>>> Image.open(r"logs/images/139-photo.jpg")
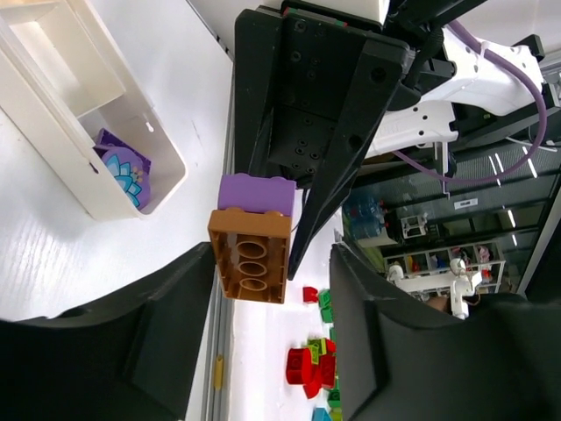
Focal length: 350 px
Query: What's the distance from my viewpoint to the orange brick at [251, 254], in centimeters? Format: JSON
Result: {"estimate_cm": 14.4}
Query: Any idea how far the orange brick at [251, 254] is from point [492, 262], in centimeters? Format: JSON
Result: {"estimate_cm": 544.7}
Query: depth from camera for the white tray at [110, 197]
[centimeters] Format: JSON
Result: {"estimate_cm": 29.7}
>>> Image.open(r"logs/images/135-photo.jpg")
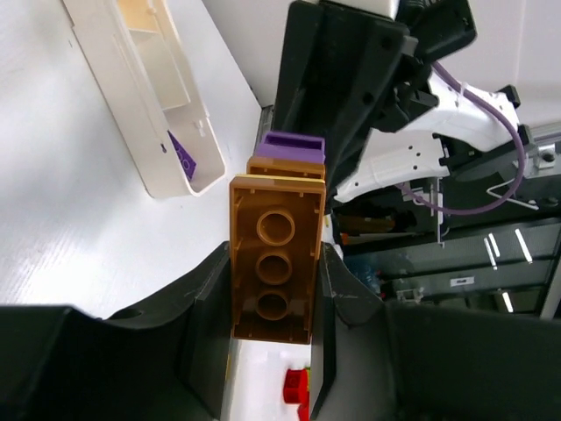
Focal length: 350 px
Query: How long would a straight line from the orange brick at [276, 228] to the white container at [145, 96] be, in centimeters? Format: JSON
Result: {"estimate_cm": 28.5}
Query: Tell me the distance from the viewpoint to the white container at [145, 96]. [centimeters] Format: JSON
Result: {"estimate_cm": 34.2}
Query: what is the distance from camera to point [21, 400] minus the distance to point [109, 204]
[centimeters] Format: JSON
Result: {"estimate_cm": -31.2}
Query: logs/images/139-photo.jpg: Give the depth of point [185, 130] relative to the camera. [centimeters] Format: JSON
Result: {"estimate_cm": 48.5}
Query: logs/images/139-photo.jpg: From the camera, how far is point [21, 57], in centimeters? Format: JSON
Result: {"estimate_cm": 23.6}
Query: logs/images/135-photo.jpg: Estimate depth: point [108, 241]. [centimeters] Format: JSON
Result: {"estimate_cm": 33.1}
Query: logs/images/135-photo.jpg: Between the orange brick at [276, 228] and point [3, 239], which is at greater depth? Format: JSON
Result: {"estimate": "point [3, 239]"}
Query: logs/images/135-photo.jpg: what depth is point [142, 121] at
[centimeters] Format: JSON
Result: {"estimate_cm": 35.6}
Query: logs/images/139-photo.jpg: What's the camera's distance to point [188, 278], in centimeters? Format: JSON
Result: {"estimate_cm": 11.2}
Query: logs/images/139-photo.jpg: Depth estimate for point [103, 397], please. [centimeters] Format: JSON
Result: {"estimate_cm": 6.7}
